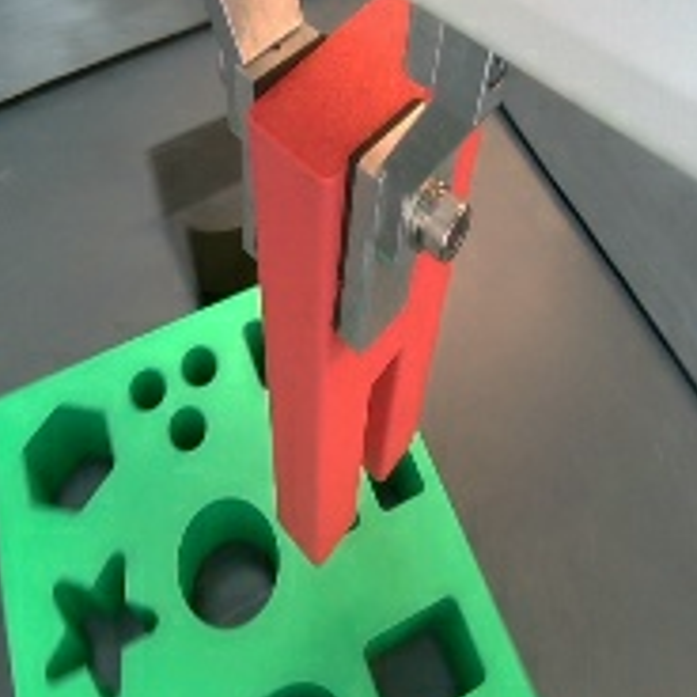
farther from camera (point [142, 70] vs point [198, 339]):
point [142, 70]
spatial distance point [13, 456] to point [198, 339]:
5 inches
closest to lens, point [221, 403] or point [494, 195]:
point [221, 403]
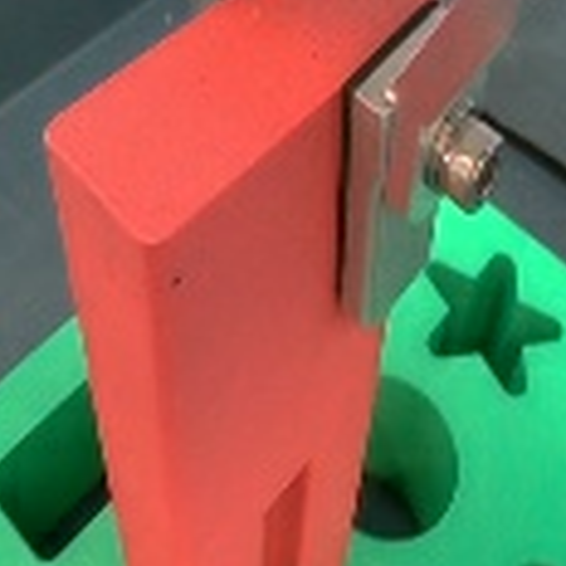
farther from camera (point [514, 358] vs point [524, 422]):
point [514, 358]
spatial distance point [295, 519] to point [480, 217]:
7 inches
closest to lens, point [534, 46] or point [246, 124]:
point [246, 124]
